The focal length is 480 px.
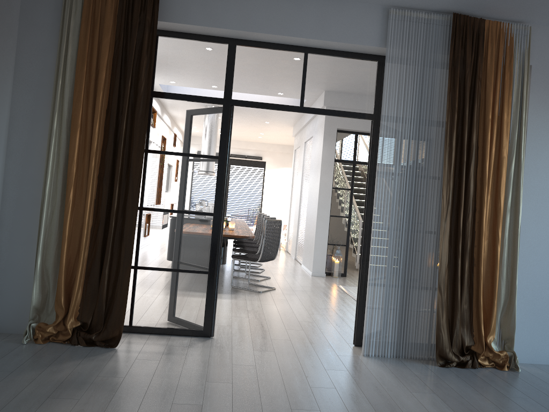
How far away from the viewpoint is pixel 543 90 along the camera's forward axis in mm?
4344

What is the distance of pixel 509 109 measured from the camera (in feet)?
13.8

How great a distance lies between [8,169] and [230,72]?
204 cm

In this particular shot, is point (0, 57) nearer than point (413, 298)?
Yes

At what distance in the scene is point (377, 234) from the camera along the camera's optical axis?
4132 mm

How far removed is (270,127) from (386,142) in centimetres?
928

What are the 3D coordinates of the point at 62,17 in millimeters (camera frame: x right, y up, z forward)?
(-1752, 1454, 3927)

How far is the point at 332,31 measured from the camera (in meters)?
4.17

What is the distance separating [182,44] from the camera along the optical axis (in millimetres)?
4271

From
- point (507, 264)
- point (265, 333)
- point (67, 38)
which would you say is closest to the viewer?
point (67, 38)

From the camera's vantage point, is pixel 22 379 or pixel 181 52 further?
pixel 181 52

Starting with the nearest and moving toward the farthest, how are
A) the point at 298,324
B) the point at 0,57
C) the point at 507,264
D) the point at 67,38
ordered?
the point at 0,57 < the point at 67,38 < the point at 507,264 < the point at 298,324

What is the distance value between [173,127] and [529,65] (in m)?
3.25

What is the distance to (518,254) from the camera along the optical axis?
4218mm

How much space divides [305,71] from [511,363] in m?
3.13

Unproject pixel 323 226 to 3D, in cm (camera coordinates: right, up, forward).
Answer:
(89, -60, 860)

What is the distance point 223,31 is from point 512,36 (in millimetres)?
2586

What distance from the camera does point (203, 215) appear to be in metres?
4.26

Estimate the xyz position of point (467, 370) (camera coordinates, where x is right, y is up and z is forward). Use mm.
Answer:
(1608, -1471, 3955)

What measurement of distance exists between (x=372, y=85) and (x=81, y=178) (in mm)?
2699

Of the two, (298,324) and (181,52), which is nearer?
(181,52)

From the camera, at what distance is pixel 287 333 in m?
4.61

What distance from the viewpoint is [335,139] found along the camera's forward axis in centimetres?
863
